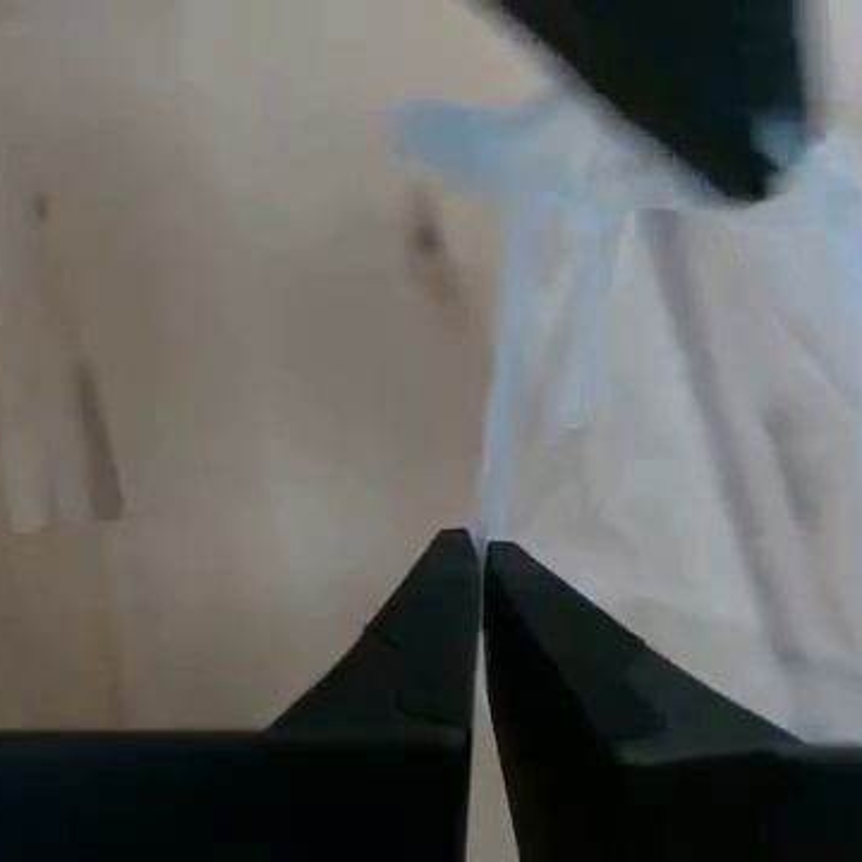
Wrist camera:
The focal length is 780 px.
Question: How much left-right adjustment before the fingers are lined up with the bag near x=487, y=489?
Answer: Right by 0.4 centimeters.

